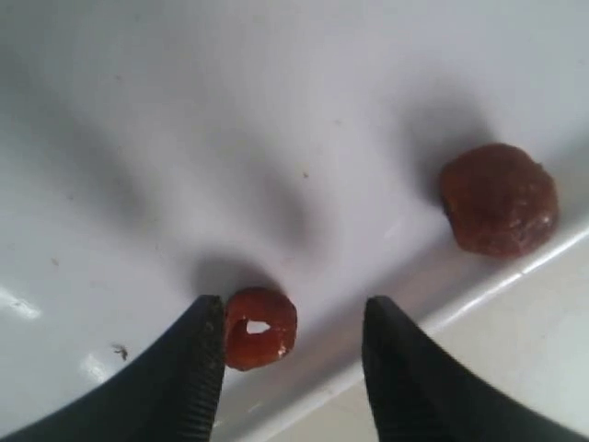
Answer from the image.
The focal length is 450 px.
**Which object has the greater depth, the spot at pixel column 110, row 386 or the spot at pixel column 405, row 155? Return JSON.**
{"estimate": "spot at pixel column 405, row 155"}

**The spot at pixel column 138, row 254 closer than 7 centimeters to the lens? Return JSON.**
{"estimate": false}

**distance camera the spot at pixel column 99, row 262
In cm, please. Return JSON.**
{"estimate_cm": 14.1}

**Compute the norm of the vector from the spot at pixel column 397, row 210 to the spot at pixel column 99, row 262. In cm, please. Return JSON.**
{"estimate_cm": 9.1}

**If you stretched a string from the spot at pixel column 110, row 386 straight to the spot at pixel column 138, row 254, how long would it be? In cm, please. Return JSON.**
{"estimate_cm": 6.7}

